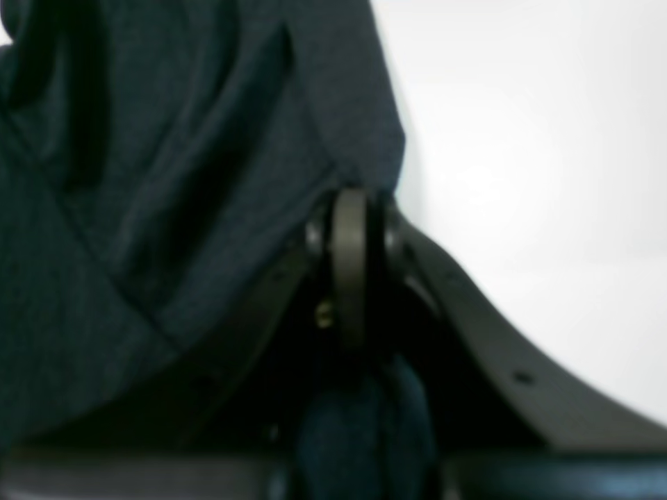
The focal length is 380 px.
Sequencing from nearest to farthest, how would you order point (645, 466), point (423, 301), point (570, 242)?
point (645, 466), point (423, 301), point (570, 242)

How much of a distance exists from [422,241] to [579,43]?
0.09 m

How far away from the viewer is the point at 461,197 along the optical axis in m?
0.11

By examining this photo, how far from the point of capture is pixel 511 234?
0.11 metres

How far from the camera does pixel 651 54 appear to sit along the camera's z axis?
0.12 m

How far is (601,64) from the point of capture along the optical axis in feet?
0.38

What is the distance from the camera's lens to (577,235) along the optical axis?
0.363ft

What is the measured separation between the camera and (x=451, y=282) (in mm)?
79

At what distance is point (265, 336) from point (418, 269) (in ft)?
0.12

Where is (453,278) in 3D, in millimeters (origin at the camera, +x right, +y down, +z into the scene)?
(26, 6, 81)

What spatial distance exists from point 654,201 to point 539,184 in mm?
38

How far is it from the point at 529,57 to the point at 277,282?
10.6cm

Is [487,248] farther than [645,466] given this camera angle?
Yes

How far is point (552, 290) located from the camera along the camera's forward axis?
0.358ft

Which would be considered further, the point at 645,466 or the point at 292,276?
the point at 292,276

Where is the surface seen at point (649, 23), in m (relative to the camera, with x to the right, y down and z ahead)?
(0.106, -0.076, 0.117)

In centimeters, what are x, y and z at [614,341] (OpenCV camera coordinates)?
(8.5, 2.8, 10.7)

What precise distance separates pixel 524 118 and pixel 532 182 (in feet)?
0.07

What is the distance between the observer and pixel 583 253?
0.11 meters

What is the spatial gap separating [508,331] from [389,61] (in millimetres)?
91

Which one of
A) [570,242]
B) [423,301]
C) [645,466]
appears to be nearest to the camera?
[645,466]

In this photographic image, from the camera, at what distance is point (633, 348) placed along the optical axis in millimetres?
107
